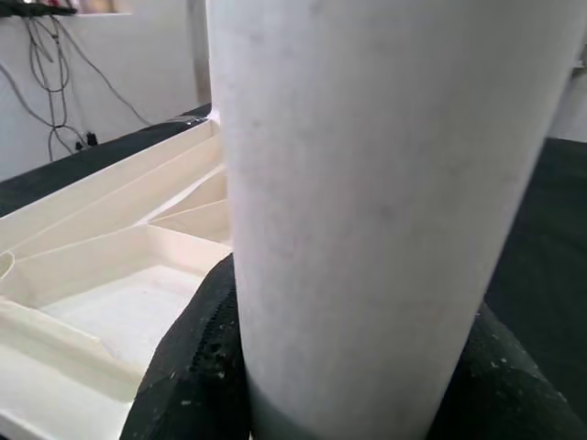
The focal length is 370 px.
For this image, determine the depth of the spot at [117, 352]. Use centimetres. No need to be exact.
about 23 cm
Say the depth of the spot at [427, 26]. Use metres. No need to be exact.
about 0.04 m
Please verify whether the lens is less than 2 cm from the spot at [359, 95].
no
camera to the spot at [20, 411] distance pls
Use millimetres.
about 196 mm
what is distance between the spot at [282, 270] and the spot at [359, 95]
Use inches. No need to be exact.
about 1 in
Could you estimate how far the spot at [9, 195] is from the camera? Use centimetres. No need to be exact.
about 40 cm
